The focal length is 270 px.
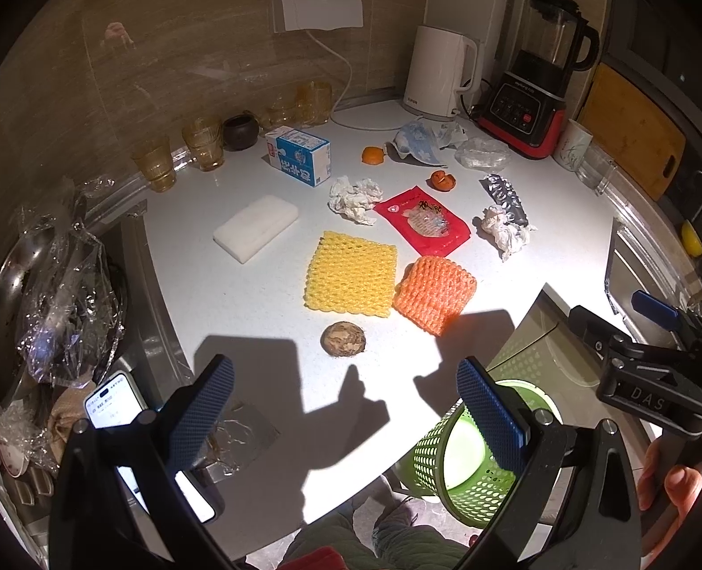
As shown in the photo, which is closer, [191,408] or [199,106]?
[191,408]

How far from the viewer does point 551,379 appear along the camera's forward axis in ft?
1.27

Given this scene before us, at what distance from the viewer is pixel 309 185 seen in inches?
15.47

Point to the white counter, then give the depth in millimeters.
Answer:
[270,308], 278 millimeters

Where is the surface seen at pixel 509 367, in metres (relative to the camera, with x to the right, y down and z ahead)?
(0.331, 0.171, 0.481)

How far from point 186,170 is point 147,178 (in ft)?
0.28

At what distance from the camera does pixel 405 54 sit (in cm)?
55.0

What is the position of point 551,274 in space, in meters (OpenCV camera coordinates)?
(0.298, -0.016, 0.325)

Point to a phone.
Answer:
(114, 399)

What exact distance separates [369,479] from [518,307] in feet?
0.84

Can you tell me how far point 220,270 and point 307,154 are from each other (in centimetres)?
19.5

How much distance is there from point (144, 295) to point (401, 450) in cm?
33.6

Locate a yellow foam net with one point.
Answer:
(350,274)

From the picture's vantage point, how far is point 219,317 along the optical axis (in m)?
0.27

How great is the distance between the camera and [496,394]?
0.260ft

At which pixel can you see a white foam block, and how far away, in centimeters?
(256,228), 31.6 centimeters

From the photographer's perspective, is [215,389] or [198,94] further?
[198,94]

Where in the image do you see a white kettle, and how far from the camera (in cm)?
(439, 72), 47.1 cm

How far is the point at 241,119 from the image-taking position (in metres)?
0.43

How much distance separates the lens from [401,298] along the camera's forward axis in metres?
0.28

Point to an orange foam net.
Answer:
[434,292]

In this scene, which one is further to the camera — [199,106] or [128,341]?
[199,106]

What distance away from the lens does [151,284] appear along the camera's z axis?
0.922ft
